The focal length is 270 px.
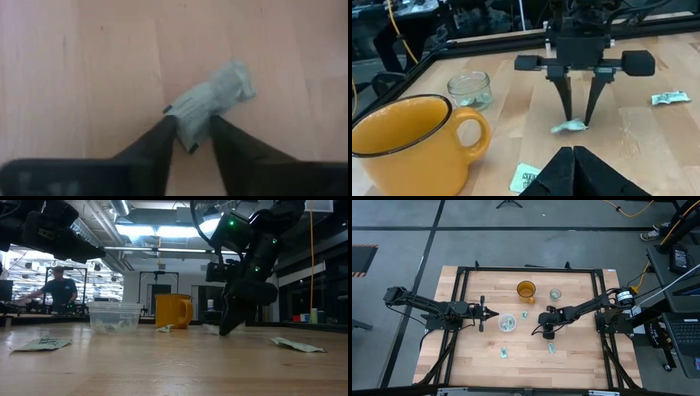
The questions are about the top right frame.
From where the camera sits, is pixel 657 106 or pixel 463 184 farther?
pixel 657 106

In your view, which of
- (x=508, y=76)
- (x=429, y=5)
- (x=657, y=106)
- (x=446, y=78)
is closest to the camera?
(x=657, y=106)

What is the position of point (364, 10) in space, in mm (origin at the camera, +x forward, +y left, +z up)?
(2151, 1229, 664)

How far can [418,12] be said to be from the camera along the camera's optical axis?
6.671 ft

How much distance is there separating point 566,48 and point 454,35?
7.275 feet

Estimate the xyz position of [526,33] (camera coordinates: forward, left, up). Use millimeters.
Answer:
(815, -3, 189)

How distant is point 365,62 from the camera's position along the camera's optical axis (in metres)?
3.58

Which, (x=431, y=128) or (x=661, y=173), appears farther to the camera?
(x=431, y=128)

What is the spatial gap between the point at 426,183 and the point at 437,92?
32.6cm

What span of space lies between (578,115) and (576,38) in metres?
0.14

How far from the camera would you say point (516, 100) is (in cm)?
49.4

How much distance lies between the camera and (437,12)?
206.6cm

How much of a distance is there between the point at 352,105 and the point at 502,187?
10.090 feet

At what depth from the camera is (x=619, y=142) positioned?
1.135ft

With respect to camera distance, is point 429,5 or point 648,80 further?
point 429,5

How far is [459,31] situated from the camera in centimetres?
240.9

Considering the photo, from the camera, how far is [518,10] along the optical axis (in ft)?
3.43

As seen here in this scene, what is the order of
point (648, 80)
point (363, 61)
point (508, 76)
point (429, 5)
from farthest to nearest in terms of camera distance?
point (363, 61) → point (429, 5) → point (508, 76) → point (648, 80)

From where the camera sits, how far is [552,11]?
70.6 cm

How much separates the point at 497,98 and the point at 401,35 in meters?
1.93

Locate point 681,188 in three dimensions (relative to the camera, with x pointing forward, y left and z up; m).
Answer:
(0.267, -0.162, -0.093)

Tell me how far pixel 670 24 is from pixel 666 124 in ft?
1.37

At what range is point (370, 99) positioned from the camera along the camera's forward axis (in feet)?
9.46
